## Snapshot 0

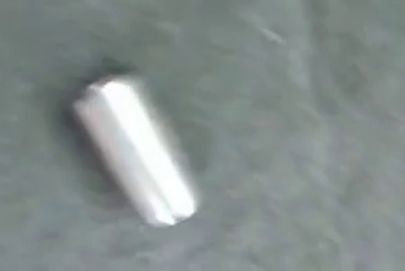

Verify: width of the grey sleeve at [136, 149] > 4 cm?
nope
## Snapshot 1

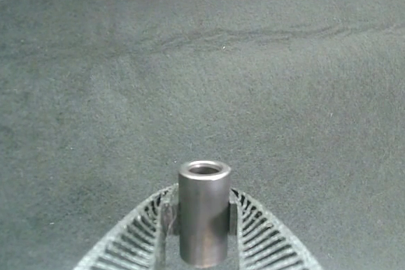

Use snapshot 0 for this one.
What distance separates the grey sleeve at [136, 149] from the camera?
about 17.7 cm
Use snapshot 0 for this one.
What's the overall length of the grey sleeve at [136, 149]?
about 4.8 cm
